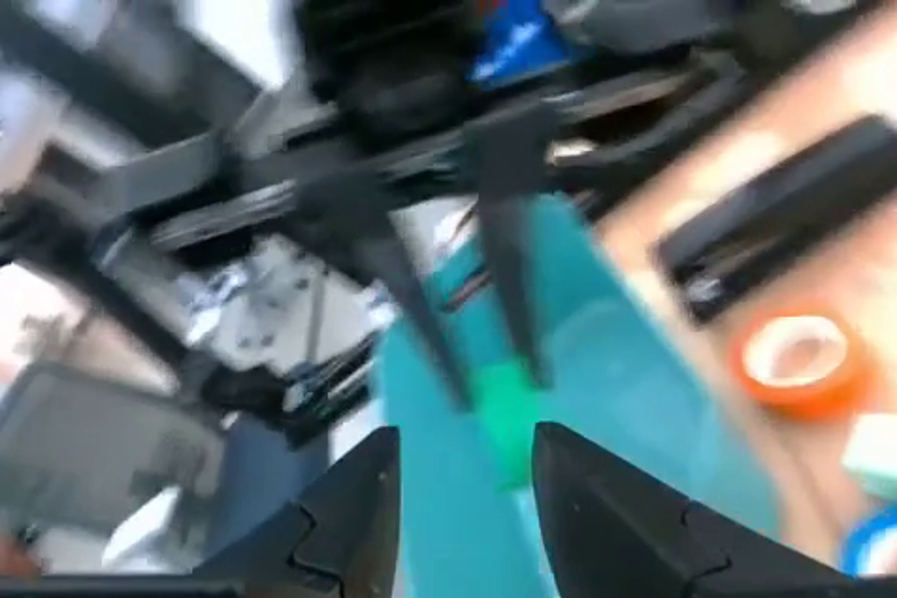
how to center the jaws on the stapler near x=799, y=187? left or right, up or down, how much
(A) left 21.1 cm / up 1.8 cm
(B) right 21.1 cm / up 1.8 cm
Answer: B
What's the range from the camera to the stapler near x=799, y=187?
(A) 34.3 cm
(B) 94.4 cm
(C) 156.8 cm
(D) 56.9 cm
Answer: A
